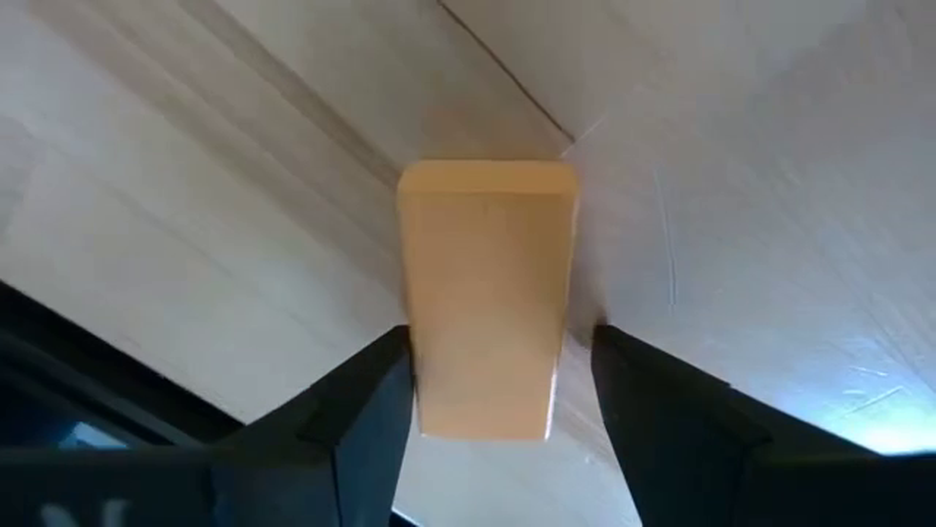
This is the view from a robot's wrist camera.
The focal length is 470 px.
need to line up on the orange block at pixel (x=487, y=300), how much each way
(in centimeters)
left 0.7 and up 1.6
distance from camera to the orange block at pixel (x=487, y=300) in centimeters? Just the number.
9.2
